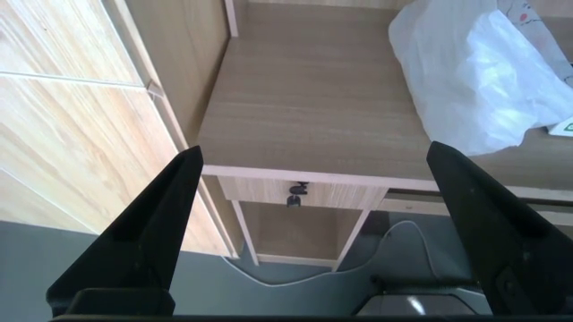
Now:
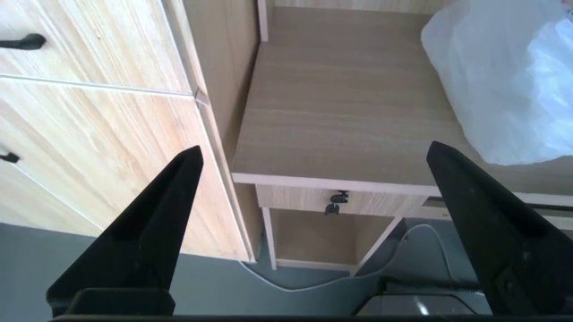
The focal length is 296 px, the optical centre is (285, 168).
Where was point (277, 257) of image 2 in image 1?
[258, 252]
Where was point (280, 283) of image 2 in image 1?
[263, 279]
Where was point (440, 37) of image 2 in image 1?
[404, 31]
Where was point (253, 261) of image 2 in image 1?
[236, 256]
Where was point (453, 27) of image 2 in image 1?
[415, 21]
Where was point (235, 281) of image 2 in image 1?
[218, 276]
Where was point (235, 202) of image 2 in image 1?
[206, 196]
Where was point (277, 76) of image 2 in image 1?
[244, 70]
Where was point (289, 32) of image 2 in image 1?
[260, 28]
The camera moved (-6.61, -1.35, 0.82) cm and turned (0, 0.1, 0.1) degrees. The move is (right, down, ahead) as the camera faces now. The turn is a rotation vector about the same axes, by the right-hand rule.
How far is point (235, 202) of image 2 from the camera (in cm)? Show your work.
Match in image 1: (206, 196)
Lens distortion: small
With the camera's turn undone = (206, 196) rotated by (0, -0.1, -0.1) degrees = (205, 196)
Disparity in x = 205 - 235 = -30 px
Pixels from centre = 205 - 285 = -80 px
Depth = (focal length * move right - pixels from centre * move ahead) / disparity = (296 * (-6.61) - (-80) * 0.82) / (-30) = (-1956.56 - (-65.6)) / (-30) = -1890.96 / (-30) = 63.0 cm
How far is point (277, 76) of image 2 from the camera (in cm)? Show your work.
Match in image 1: (244, 70)
Lens distortion: small
With the camera's turn undone = (244, 70) rotated by (0, -0.1, -0.1) degrees = (243, 70)
Disparity in x = 243 - 277 = -34 px
Pixels from centre = 243 - 285 = -42 px
Depth = (focal length * move right - pixels from centre * move ahead) / disparity = (296 * (-6.61) - (-42) * 0.82) / (-34) = (-1956.56 - (-34.44)) / (-34) = -1922.12 / (-34) = 56.5 cm
